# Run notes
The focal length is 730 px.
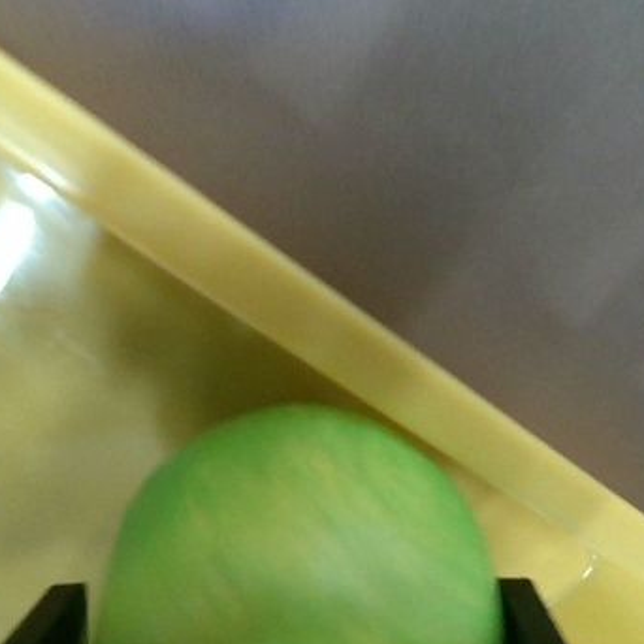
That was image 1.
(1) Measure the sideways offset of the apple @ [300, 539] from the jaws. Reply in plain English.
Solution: Something like 0.4 cm right.
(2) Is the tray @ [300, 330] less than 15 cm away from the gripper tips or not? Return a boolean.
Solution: true
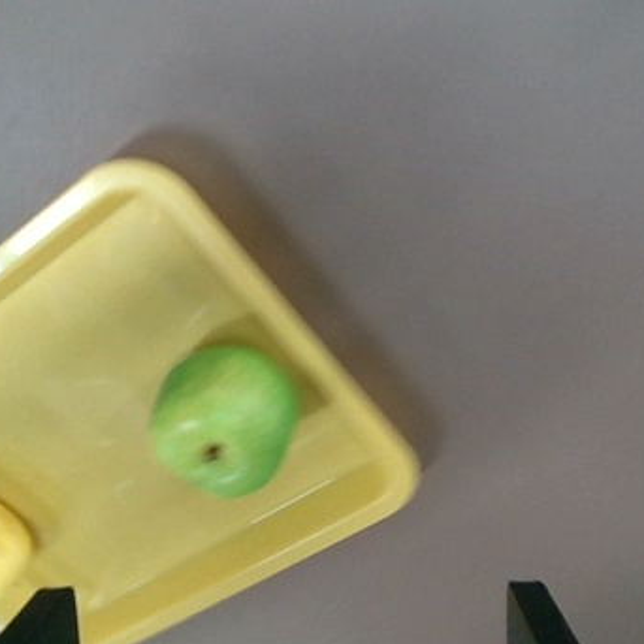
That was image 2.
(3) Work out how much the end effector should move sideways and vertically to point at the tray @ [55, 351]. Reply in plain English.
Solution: That's 15.6 cm left and 1.7 cm up.
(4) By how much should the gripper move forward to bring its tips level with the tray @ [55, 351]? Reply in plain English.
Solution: Close to 27.2 cm.
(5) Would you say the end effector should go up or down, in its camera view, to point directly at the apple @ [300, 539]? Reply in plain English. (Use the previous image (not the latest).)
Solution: Go up.
